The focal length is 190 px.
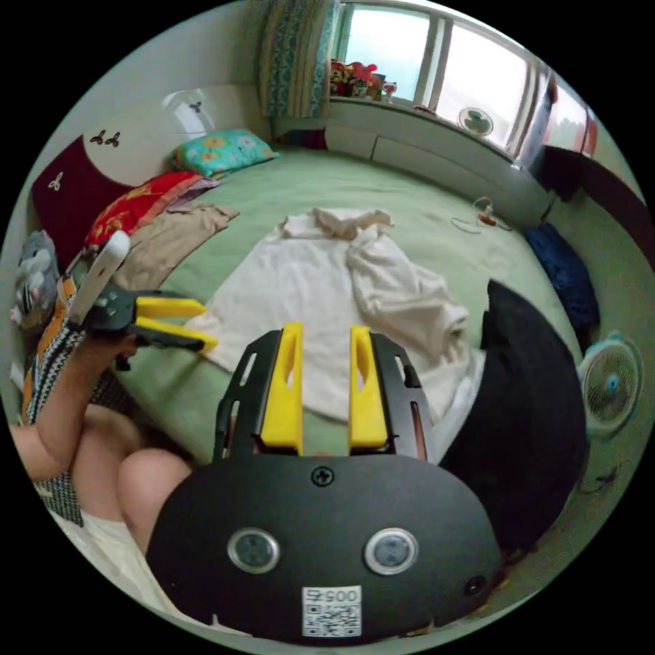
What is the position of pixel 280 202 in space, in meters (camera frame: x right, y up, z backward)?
(-0.153, 0.403, -0.511)

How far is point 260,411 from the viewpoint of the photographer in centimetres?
6.7

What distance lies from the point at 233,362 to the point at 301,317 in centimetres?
13.2

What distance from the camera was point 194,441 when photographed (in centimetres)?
21.7

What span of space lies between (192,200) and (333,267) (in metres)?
0.724

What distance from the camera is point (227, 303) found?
316 millimetres

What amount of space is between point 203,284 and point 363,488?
0.423 meters

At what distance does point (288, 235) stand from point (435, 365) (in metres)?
0.413

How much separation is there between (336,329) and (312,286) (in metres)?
0.097

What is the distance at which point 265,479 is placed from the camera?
43 millimetres

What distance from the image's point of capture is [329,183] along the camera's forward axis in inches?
25.24

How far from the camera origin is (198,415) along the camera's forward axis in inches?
9.16

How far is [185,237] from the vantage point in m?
0.375

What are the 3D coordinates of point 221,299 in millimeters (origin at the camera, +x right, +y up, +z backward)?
(-201, 61, -320)

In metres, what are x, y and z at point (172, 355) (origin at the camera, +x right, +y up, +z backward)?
(-0.279, -0.042, -0.271)

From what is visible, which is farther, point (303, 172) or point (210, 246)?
point (303, 172)

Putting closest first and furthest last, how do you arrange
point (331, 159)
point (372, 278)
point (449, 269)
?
point (372, 278), point (449, 269), point (331, 159)

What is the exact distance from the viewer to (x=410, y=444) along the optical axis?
5.7cm

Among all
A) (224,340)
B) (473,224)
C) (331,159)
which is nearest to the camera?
(224,340)

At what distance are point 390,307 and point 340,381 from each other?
5.71 inches

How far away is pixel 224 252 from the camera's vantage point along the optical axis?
382mm

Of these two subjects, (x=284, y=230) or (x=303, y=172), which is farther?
(x=303, y=172)

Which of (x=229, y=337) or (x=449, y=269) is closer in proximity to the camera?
(x=229, y=337)
